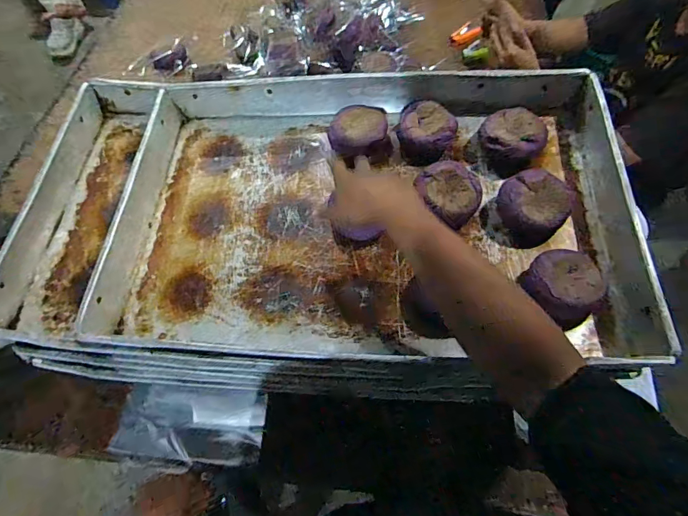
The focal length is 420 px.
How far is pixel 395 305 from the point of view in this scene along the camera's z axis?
510 mm

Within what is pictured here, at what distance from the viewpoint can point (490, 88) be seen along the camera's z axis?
0.59 m

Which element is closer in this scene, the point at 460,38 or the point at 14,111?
the point at 460,38

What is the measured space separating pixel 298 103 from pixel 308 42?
1.132 feet

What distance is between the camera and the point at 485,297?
359 millimetres

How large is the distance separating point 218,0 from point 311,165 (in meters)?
0.82

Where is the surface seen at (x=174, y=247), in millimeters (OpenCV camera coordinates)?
(-231, -15, 575)

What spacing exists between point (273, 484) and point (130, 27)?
1136 millimetres

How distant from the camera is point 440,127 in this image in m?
0.57

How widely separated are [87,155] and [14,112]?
1746mm

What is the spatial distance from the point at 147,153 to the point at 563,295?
563 mm

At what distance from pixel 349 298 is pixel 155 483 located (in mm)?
357

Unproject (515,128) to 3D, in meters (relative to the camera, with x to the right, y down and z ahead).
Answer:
(0.228, -0.173, 0.561)

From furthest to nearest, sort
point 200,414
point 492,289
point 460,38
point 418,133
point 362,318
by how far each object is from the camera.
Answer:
point 460,38 → point 200,414 → point 418,133 → point 362,318 → point 492,289

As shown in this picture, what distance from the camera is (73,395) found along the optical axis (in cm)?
62.6

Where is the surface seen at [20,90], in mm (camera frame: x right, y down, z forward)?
(-1549, -804, 2020)

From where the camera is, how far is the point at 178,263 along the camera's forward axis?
0.56 m

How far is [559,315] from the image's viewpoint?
46.5cm

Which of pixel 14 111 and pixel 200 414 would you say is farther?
pixel 14 111

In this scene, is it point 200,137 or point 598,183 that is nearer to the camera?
point 598,183

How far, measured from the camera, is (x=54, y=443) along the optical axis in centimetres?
61.2

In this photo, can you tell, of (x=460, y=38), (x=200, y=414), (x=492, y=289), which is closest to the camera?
(x=492, y=289)

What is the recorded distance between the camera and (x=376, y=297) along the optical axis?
518 mm
